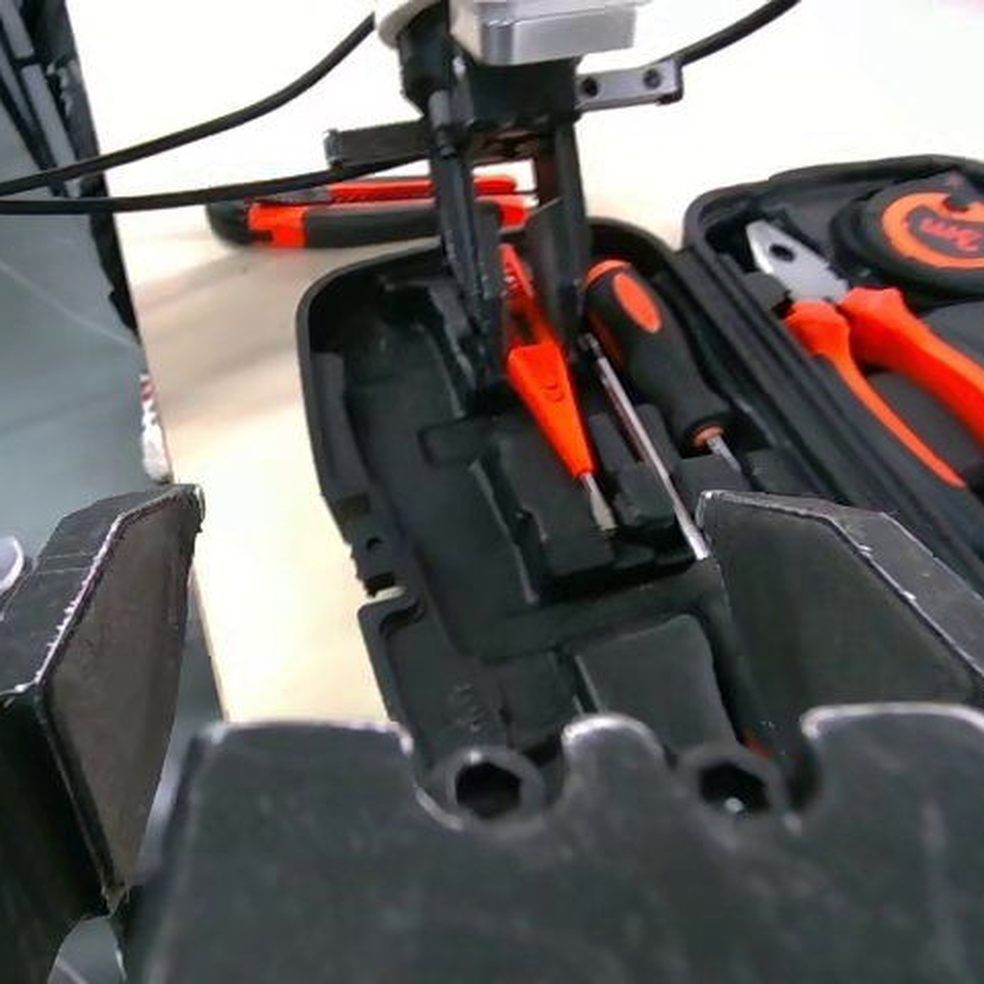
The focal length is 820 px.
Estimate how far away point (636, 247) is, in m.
0.297
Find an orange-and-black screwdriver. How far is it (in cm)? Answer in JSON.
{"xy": [642, 339], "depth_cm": 27.0}
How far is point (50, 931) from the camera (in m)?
0.062
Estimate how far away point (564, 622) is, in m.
0.225
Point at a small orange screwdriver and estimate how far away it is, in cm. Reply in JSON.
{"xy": [538, 363], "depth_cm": 25.7}
